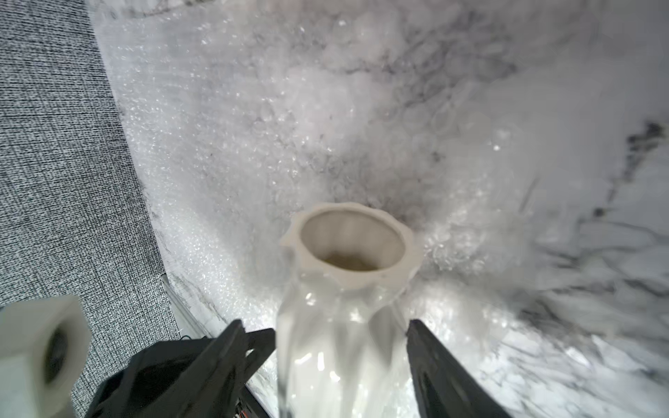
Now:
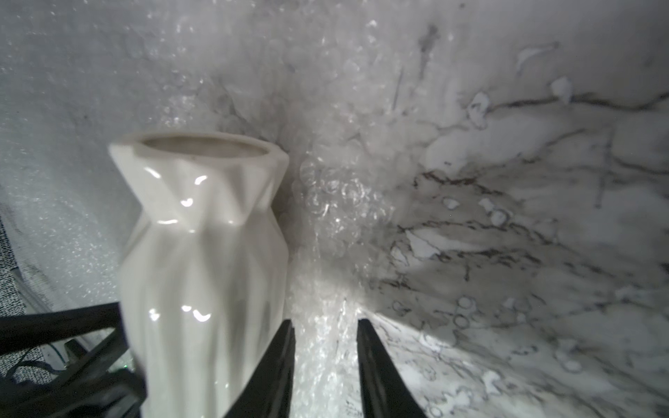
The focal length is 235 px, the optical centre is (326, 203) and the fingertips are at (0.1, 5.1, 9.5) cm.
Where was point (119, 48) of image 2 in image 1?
[254, 113]
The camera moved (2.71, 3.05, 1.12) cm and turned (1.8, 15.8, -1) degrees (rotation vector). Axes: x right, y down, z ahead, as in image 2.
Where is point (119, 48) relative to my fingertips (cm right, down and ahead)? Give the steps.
In image 1: (254, 113)
Lens distortion: small
Corrected for the turn = (254, 113) rotated by (-1.8, -15.8, 1) degrees = (178, 108)
Parallax in y = 108 - 48 = 60 px
Pixels from centre = 108 - 203 = -95 px
Depth = (focal length · move down - pixels from centre · move ahead) / parallax = (235 · 3.05 - (-95) · 1.12) / 60 = (716.75 - (-106.4)) / 60 = 823.15 / 60 = 13.7 cm
Right of the camera ≈ -12.1 cm
Down from the camera ≈ -8.5 cm
Offset = (right, down, depth) - fingertips = (-12.1, -8.5, 13.7) - (0.1, 5.1, 9.5) = (-12.2, -13.6, 4.2) cm
Between the fingers? no
